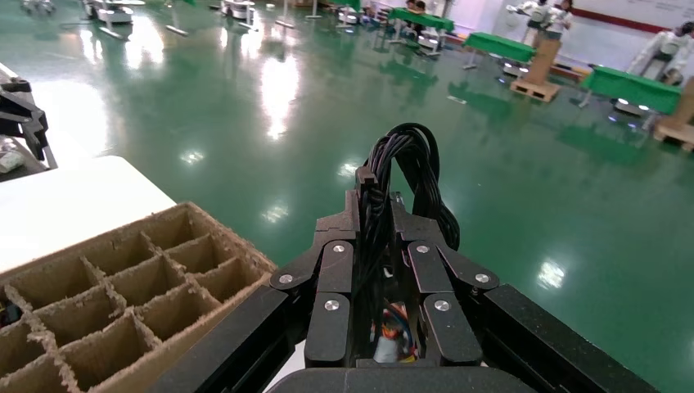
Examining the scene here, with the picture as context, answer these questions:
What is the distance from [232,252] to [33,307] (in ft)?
0.980

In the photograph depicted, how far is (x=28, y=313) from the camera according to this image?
1.567 feet

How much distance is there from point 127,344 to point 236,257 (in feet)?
0.669

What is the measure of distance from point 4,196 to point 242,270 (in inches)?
34.09

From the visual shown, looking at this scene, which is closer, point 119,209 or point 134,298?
point 134,298

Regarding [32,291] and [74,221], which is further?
[74,221]

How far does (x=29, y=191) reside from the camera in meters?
1.027

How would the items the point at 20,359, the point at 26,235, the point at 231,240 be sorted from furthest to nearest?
1. the point at 26,235
2. the point at 231,240
3. the point at 20,359

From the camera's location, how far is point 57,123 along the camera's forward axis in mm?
2590

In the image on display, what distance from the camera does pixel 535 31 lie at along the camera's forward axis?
648.6 cm

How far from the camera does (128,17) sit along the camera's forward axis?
16.182 feet

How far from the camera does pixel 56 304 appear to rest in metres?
0.503

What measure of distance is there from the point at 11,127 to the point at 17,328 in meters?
0.271

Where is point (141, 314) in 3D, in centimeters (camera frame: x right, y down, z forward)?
(-30.6, 16.8, 51.9)

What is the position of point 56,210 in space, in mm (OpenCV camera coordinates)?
(-819, 29, 989)

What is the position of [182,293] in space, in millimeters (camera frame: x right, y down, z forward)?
(-266, 148, 564)

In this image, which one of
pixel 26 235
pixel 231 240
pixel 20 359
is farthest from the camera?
pixel 26 235

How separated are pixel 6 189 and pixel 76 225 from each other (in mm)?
270

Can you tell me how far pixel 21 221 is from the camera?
93.8cm

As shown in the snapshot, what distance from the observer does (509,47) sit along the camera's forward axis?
627.2 cm

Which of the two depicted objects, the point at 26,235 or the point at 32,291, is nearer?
the point at 32,291

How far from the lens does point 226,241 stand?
65.5cm

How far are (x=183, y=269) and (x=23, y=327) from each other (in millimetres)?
207
